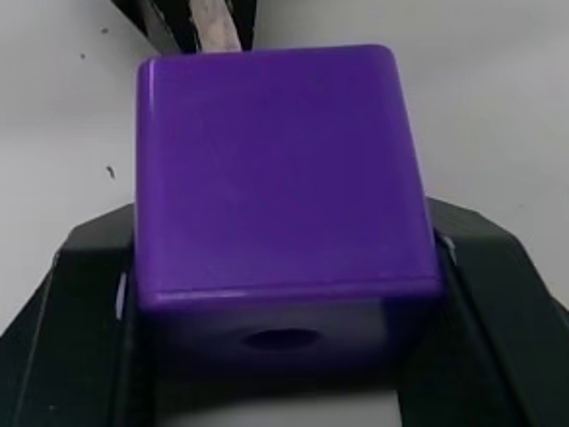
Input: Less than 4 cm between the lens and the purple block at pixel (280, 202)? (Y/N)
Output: N
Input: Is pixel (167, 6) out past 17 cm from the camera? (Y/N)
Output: N
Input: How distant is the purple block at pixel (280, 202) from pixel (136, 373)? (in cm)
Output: approx. 2.1 cm
